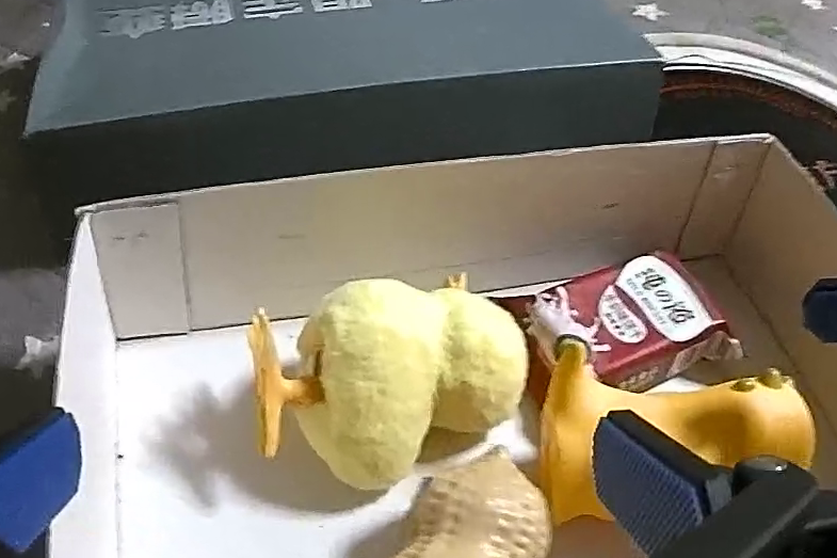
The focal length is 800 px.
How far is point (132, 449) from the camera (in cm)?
26.9
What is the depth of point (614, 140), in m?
0.35
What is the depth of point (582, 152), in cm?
28.6
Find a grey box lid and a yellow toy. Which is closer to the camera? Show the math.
Grey box lid: pixel (367, 2), depth ≈ 36.8 cm
Yellow toy: pixel (397, 359), depth ≈ 23.6 cm
Depths: 23.6 < 36.8
Closer: yellow toy
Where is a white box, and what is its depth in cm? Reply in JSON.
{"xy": [177, 532], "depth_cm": 24.5}
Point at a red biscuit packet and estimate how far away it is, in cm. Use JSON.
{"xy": [645, 320], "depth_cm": 27.7}
